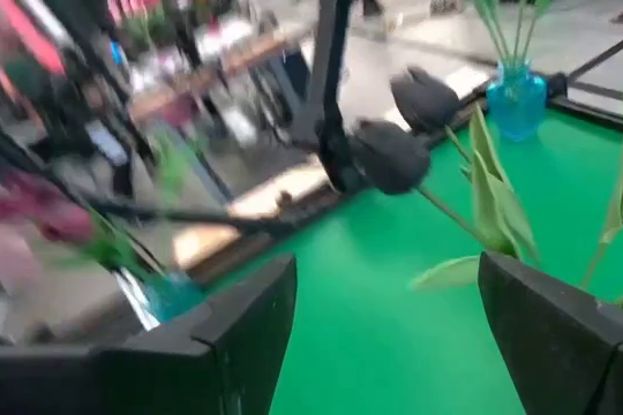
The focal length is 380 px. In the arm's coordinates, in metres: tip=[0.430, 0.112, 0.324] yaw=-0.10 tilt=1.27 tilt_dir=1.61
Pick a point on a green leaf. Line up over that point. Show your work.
Green leaf: at (455, 272)
Spot straight below the gripper: below the image
Error right in the image ≈ 0.010 m
Error up in the image ≈ 0.059 m
Image right, in the arm's axes = (cos(yaw), sin(yaw)) = (cos(-0.10), sin(-0.10)) = (0.995, -0.100)
Image up, in the arm's axes = (-sin(yaw), cos(yaw)) = (0.100, 0.995)
Move = error right × image right + error up × image up = 0.010 × (0.995, -0.100) + 0.059 × (0.100, 0.995) = (0.016, 0.058) m
New position = tip + move = (0.430, 0.112) + (0.016, 0.058) = (0.446, 0.170) m
Length of the move = √(0.016² + 0.058²) = 0.060 m
Lined up to begin with (within 0.02 m)? 0.060 ≥ 0.02, so no
